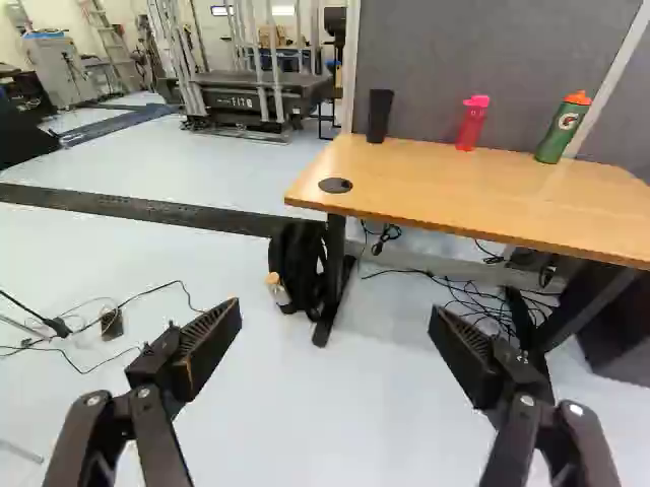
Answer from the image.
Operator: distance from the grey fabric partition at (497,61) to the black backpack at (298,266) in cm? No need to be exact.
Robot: 98
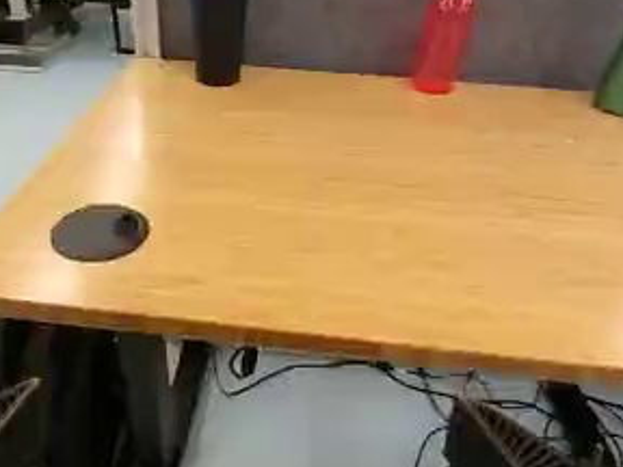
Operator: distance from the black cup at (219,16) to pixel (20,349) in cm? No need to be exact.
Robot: 56
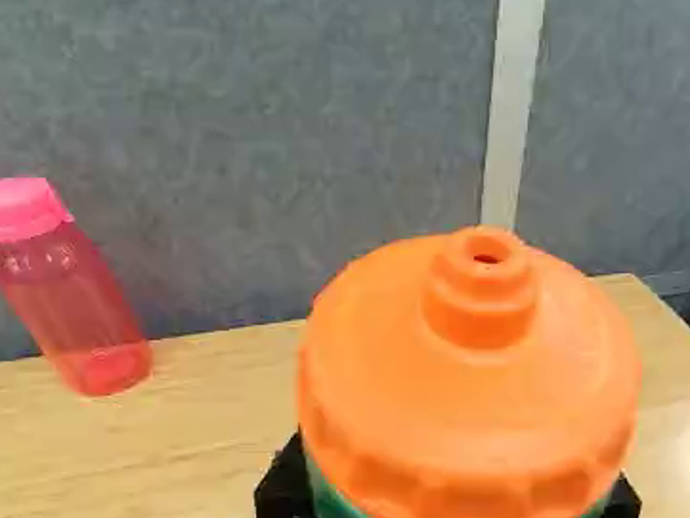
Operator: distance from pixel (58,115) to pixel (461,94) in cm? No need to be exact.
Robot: 32
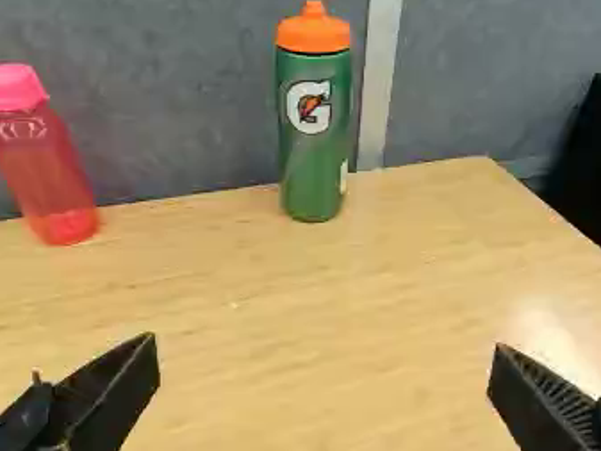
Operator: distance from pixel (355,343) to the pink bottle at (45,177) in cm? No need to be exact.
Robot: 33
